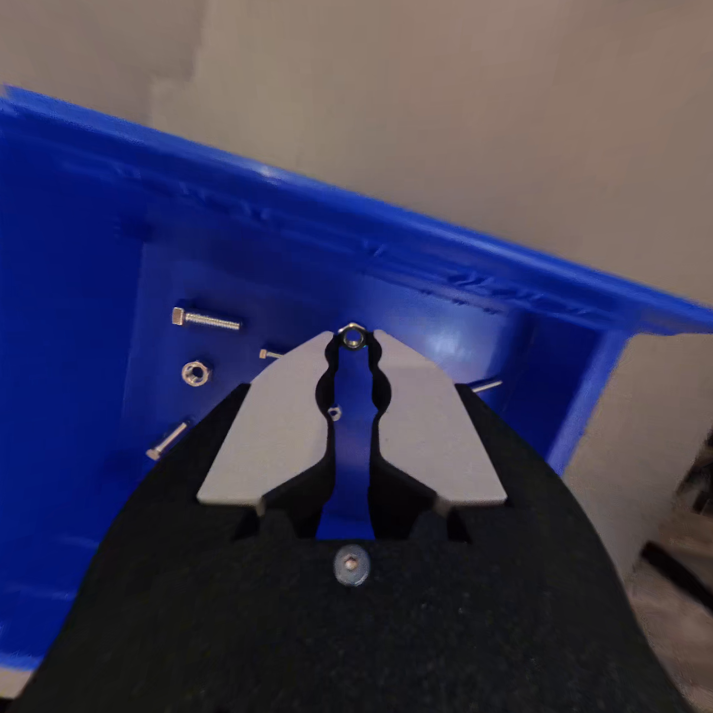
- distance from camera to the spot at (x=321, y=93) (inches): 6.7
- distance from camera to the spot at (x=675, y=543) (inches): 47.1
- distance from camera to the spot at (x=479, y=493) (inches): 2.5
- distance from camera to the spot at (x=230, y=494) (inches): 2.5
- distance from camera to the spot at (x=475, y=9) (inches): 6.5
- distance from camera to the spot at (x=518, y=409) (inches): 8.2
